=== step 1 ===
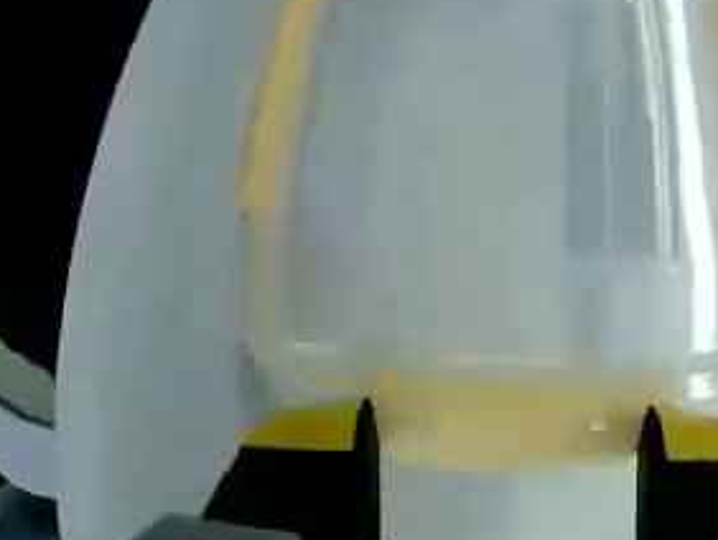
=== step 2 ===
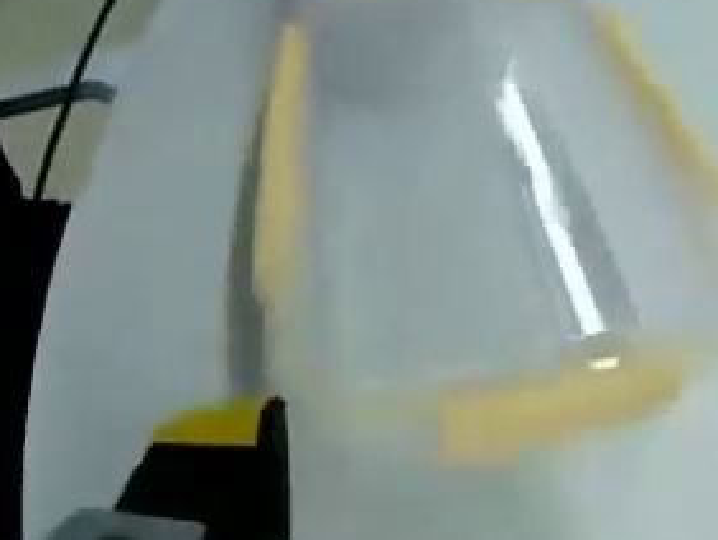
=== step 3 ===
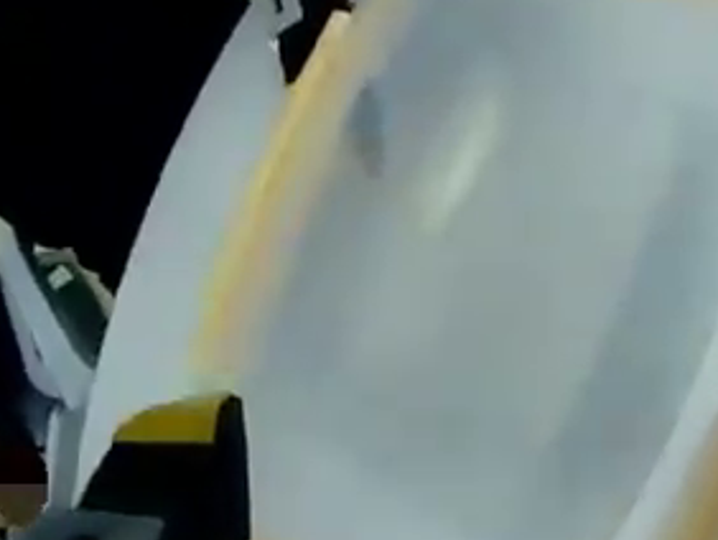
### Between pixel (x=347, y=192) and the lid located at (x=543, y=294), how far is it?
95mm.

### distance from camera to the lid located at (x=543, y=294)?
190mm.

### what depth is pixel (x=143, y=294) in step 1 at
229mm.

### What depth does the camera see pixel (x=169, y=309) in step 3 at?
280mm.

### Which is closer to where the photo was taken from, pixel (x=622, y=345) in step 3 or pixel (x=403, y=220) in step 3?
Pixel (x=622, y=345) in step 3.

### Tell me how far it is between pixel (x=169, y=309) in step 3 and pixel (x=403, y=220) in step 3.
143mm.

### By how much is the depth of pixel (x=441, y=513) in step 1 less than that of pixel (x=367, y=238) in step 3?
38mm.

